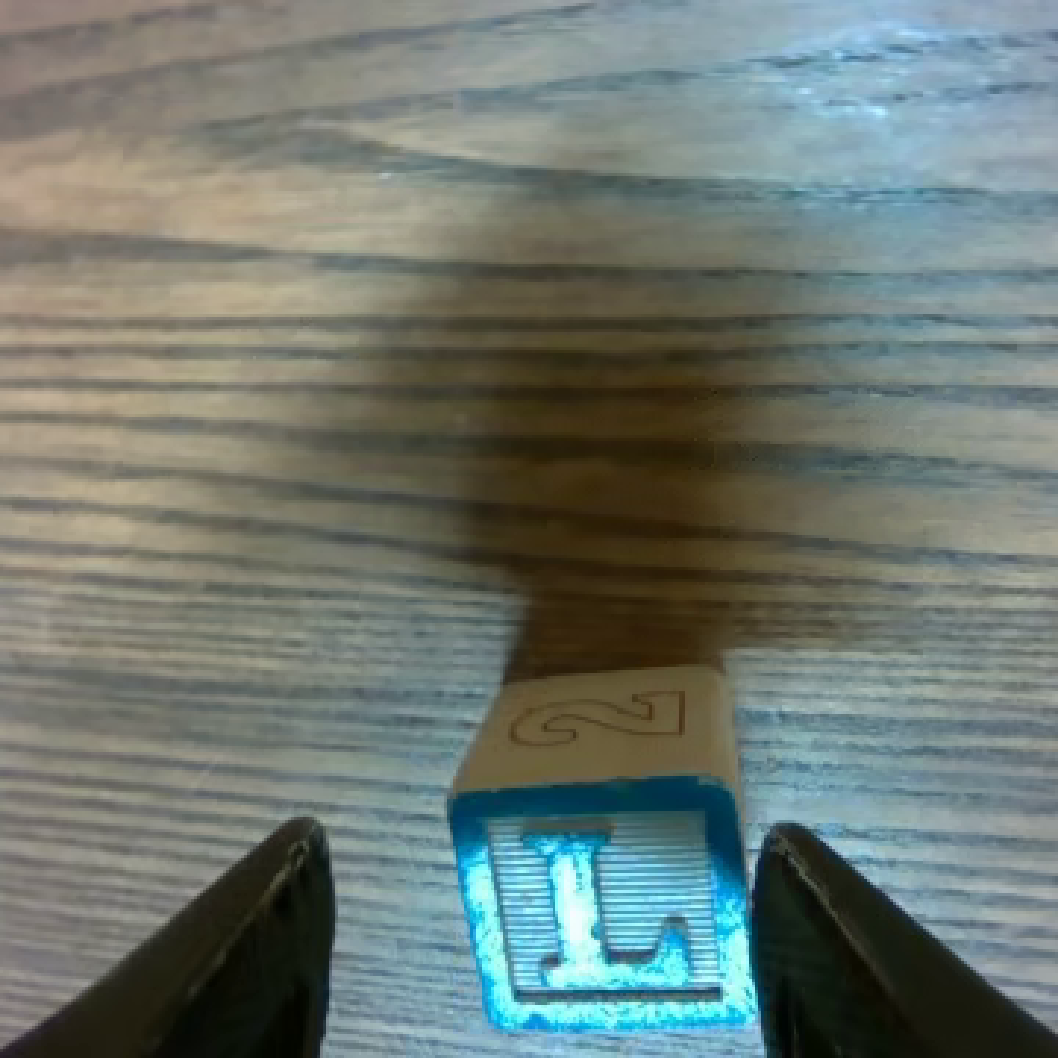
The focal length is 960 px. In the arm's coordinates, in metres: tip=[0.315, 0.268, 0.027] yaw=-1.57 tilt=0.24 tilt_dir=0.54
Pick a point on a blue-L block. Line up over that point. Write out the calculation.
Blue-L block: pixel (595, 877)
Where the gripper would land: (538, 863)
Gap right in the picture ≈ 0.006 m
Gap up in the picture ≈ -0.001 m
Picture right, in the arm's axes = (cos(yaw), sin(yaw)) = (cos(-1.57), sin(-1.57)) = (0.001, -1.000)
Picture up, in the arm's axes = (-sin(yaw), cos(yaw)) = (1.000, 0.001)
Move = gap right · picture right + gap up · picture up = 0.006 · (0.001, -1.000) + (-0.001) · (1.000, 0.001) = (-0.001, -0.006) m
Goal = tip + move = (0.315, 0.268) + (-0.001, -0.006) = (0.314, 0.262) m
Length of the move = √((-0.001)² + (-0.006)²) = 0.006 m
Lined up before moving (within 0.02 m)? 0.006 < 0.02, so yes
